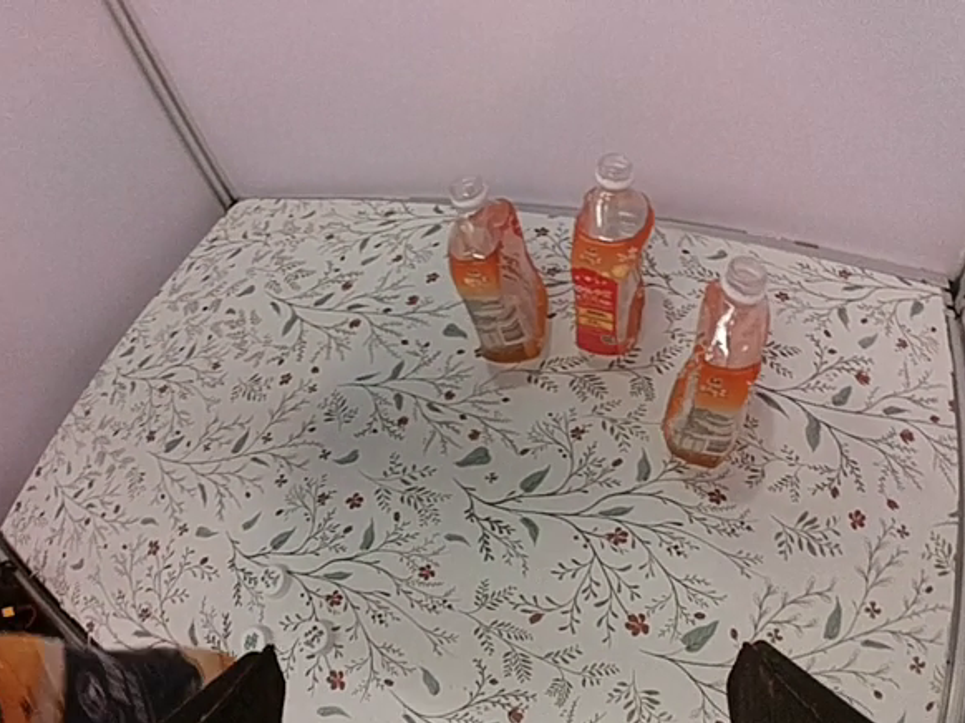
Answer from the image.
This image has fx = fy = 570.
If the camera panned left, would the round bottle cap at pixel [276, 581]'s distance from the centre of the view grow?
No

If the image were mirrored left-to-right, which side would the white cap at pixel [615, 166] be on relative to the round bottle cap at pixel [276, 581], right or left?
Left

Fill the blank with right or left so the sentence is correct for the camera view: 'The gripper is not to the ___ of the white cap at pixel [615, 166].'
Right

